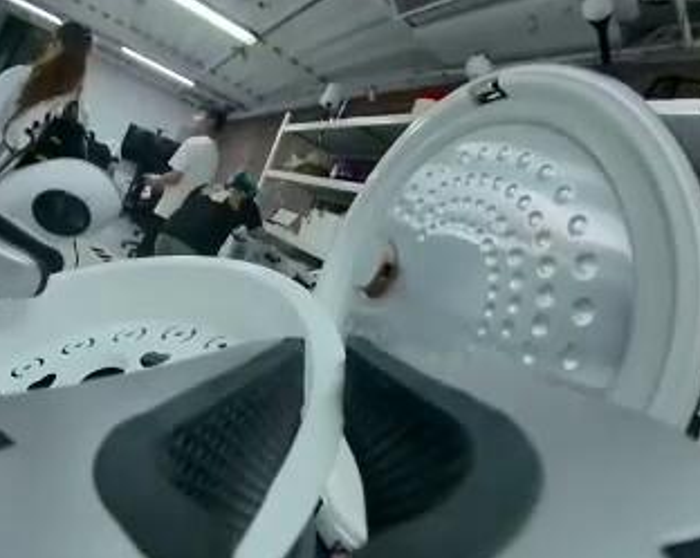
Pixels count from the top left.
distance camera to the surface at [487, 19]: 1.4 meters
the surface at [117, 117] depth beyond the surface at [537, 366]: 4.3 meters
camera depth of the surface at [613, 153]: 0.1 meters
the surface at [317, 240] distance to camera: 2.0 meters
point-to-point distance the surface at [252, 151]–the surface at [312, 72]: 1.6 meters
distance between the surface at [487, 19] and the surface at [317, 240]: 1.6 meters
the surface at [312, 72] z-depth: 3.4 meters
